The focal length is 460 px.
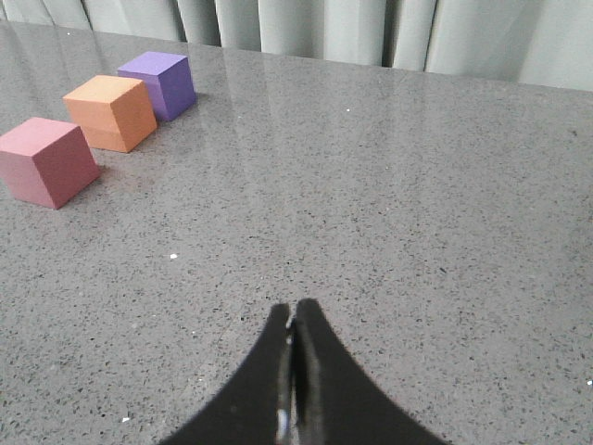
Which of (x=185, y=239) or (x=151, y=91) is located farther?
(x=151, y=91)

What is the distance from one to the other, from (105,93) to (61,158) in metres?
0.099

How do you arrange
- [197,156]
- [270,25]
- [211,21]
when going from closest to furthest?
1. [197,156]
2. [270,25]
3. [211,21]

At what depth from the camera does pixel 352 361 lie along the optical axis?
86 mm

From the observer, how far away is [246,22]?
2.450 ft

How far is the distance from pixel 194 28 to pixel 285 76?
0.767 feet

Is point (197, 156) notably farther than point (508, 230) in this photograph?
Yes

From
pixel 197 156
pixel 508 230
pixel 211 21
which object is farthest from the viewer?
pixel 211 21

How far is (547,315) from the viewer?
30.8 cm

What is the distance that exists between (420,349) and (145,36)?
29.05 inches

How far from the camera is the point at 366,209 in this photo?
40.5 centimetres

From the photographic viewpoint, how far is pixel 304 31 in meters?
0.708

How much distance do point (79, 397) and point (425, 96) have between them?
0.481m

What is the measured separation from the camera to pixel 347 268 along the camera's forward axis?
351 mm

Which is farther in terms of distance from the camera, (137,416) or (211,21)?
(211,21)

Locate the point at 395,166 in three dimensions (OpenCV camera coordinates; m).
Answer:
(0.101, -0.045, 0.453)

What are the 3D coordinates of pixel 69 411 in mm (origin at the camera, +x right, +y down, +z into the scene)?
(-134, 120, 276)

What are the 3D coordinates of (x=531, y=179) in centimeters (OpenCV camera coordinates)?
(21.9, -3.0, 42.4)

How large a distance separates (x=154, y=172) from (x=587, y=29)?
0.516m

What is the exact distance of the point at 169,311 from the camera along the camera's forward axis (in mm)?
330

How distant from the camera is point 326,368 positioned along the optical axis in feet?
0.269

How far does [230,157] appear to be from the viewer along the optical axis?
485mm

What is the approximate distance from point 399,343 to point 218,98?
41.4 centimetres
